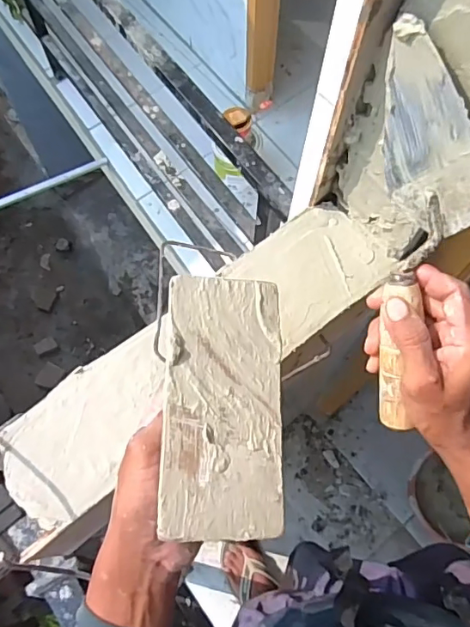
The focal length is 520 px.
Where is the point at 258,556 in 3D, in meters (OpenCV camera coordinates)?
(0.056, 0.621, 1.372)

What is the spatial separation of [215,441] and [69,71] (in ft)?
6.118

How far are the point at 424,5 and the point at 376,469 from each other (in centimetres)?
131.1

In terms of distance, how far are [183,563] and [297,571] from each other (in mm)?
714

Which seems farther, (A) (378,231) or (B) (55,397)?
(A) (378,231)

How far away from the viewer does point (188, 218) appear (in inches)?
65.29

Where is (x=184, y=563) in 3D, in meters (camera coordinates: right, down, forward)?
(-0.035, 0.168, 0.358)

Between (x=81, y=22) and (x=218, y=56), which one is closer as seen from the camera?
(x=81, y=22)

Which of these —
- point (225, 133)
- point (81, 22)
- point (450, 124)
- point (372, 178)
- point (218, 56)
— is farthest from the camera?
point (218, 56)

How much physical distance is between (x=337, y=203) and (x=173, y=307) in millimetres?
282

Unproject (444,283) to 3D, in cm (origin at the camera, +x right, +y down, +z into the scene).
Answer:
(15.9, -2.4, 40.5)

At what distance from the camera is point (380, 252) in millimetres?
560

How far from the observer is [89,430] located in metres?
0.489

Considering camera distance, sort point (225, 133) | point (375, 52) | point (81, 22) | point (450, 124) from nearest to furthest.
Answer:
point (450, 124) < point (375, 52) < point (225, 133) < point (81, 22)

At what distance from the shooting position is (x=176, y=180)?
146.1cm

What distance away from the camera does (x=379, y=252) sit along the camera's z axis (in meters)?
0.561

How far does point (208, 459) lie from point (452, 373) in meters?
0.188

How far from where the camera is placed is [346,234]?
567 mm

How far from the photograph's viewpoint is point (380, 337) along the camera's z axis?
0.439 metres

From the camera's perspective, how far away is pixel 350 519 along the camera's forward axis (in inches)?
55.89

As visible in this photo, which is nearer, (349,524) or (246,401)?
(246,401)

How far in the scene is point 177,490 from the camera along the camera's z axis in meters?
0.342

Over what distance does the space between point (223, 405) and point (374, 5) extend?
28.8 centimetres
